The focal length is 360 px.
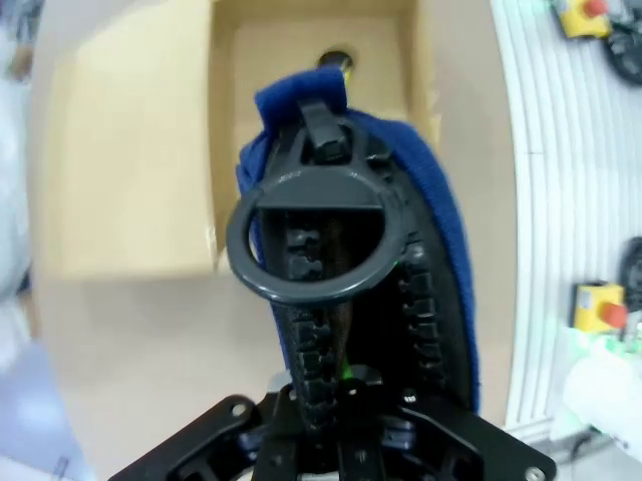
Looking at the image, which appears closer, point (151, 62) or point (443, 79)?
point (151, 62)

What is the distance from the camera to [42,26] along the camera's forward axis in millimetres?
323

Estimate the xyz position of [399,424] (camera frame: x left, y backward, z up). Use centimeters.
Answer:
(-2.2, -9.3, -5.1)

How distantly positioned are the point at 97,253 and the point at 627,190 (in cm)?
79.6

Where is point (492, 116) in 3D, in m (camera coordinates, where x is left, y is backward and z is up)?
(-0.185, -0.349, 0.141)

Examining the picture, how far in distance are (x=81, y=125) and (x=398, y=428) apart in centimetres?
35.8

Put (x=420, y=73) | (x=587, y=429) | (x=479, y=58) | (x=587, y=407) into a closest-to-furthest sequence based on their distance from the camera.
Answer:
(x=420, y=73)
(x=479, y=58)
(x=587, y=407)
(x=587, y=429)

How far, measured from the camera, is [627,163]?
1.590 ft

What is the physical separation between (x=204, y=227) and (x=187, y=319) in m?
0.15

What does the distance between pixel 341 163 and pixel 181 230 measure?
218mm

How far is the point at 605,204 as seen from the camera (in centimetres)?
49.5

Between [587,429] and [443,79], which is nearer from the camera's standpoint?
[443,79]

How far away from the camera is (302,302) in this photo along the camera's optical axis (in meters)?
0.08

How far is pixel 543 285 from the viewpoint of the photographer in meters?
0.51

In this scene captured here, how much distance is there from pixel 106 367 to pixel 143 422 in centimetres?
8.5

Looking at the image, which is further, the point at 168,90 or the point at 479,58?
the point at 479,58

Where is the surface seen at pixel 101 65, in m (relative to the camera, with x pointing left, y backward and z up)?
(0.211, -0.273, 0.173)

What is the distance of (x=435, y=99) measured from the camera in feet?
0.93

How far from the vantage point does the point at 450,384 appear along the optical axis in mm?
101

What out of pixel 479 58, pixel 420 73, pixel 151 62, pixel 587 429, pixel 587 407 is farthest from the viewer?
pixel 587 429

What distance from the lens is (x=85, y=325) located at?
1.225ft

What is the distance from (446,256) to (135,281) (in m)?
0.36

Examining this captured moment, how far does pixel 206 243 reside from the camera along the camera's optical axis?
0.28 m
